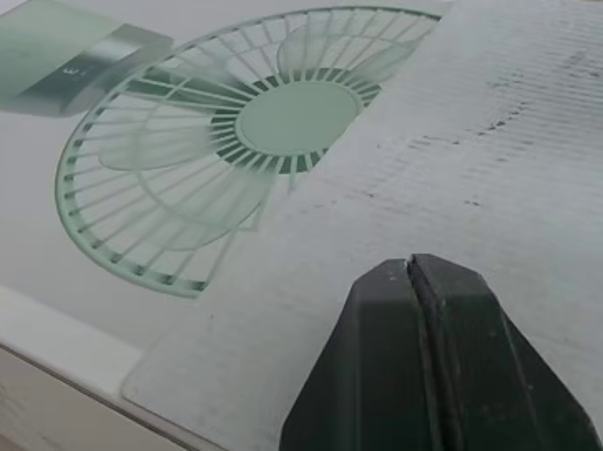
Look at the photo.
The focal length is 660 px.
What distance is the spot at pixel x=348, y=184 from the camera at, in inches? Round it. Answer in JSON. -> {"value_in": 5}
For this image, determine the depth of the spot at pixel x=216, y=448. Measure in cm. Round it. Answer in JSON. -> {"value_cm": 10}
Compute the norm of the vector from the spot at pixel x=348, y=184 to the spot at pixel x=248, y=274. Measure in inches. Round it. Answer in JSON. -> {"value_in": 1}
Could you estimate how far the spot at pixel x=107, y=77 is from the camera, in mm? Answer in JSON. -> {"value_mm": 191}
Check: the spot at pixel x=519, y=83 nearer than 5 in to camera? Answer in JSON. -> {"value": false}
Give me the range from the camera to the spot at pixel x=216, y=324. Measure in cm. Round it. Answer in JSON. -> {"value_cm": 11}
